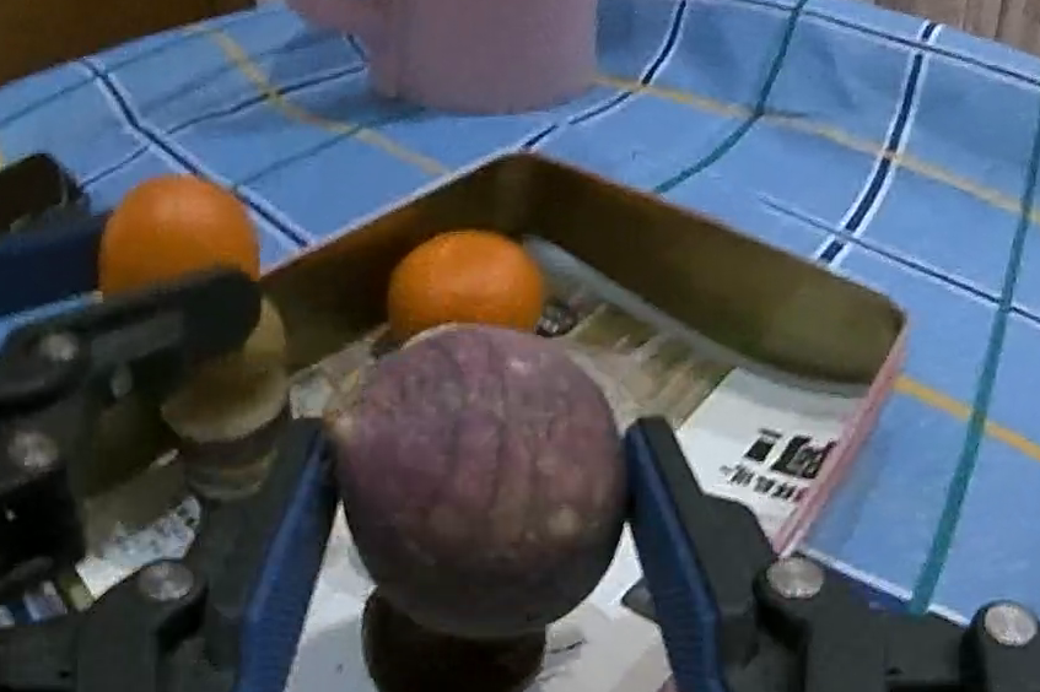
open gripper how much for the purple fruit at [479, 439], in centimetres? 4.0
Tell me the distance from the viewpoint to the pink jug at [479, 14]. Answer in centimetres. 38.4
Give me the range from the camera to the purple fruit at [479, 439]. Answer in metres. 0.097
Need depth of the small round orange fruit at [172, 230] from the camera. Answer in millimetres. 146
